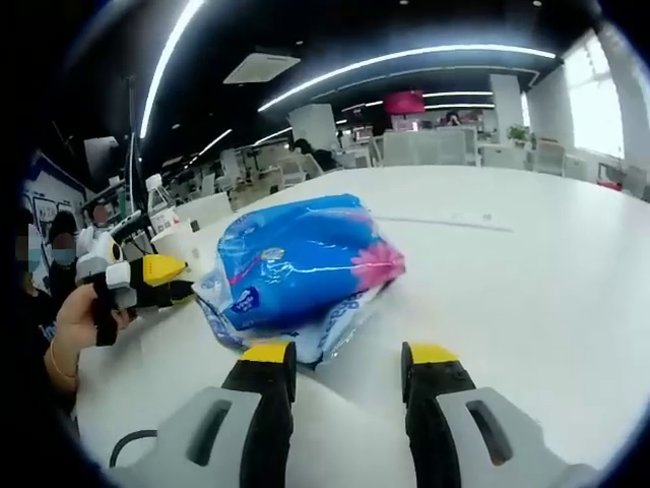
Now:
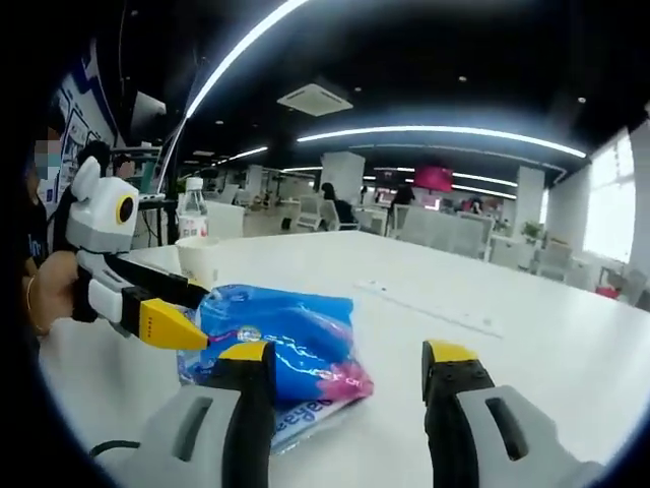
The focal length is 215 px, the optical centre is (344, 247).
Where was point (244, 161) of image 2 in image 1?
[214, 150]
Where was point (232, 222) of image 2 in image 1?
[219, 208]
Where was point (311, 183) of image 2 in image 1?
[286, 145]
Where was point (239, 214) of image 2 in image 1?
[224, 199]
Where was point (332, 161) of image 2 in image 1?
[299, 117]
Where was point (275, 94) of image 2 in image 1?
[219, 77]
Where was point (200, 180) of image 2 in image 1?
[158, 176]
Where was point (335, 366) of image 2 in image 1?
moved
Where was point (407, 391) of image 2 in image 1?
[411, 308]
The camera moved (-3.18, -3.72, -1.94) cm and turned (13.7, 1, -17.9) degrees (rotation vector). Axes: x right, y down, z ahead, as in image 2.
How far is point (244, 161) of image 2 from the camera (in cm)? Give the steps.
In image 1: (214, 150)
Lens distortion: too large to triangulate
Estimated depth ~ 463.8 cm
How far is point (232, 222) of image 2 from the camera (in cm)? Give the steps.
In image 1: (219, 208)
Lens distortion: too large to triangulate
Estimated depth ~ 181.8 cm
